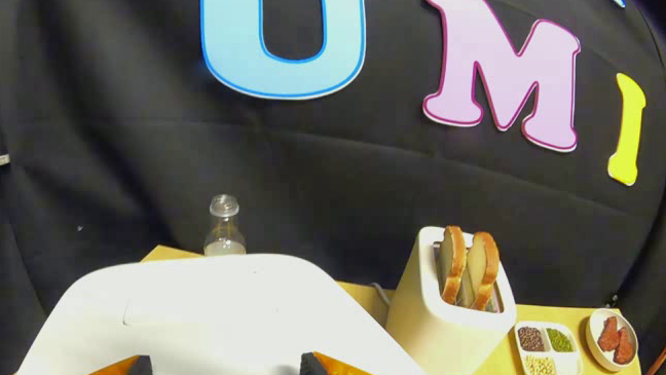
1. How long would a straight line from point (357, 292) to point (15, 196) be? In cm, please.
78.7
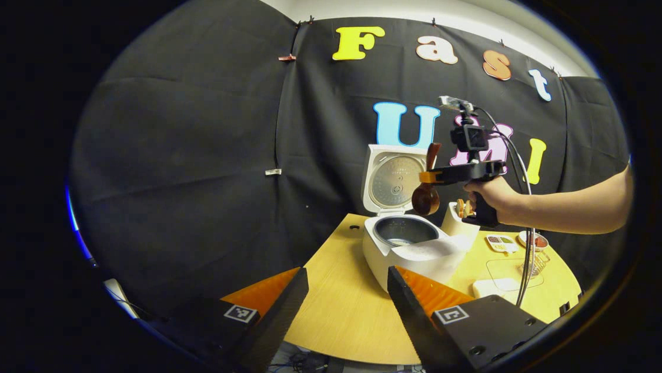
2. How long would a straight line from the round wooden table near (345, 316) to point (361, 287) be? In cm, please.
11.6
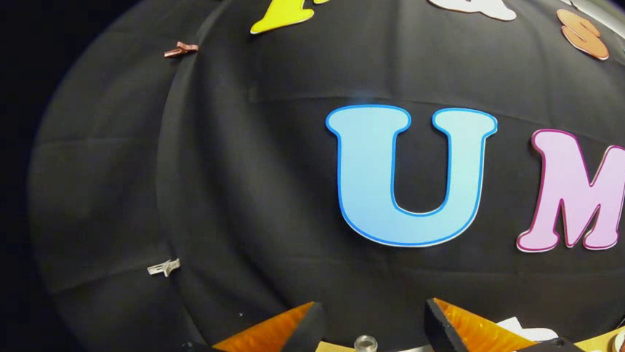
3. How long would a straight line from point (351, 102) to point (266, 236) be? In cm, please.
35.7
